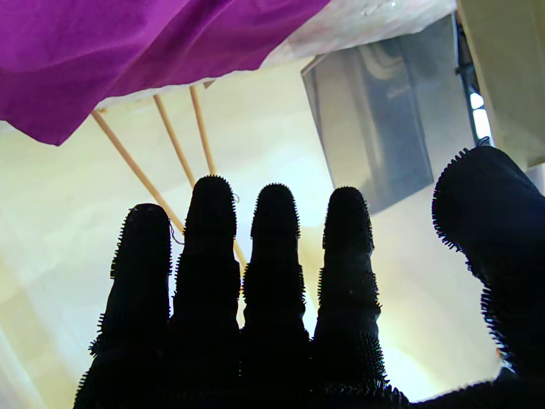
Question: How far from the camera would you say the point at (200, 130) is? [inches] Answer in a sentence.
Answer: Measured from the camera, the point at (200, 130) is 21.9 in away.

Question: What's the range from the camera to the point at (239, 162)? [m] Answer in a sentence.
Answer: From the lens, the point at (239, 162) is about 0.595 m away.

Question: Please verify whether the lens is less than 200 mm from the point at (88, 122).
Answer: No

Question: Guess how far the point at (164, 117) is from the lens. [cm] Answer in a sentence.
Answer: The estimated depth of the point at (164, 117) from the camera is 52.4 cm.

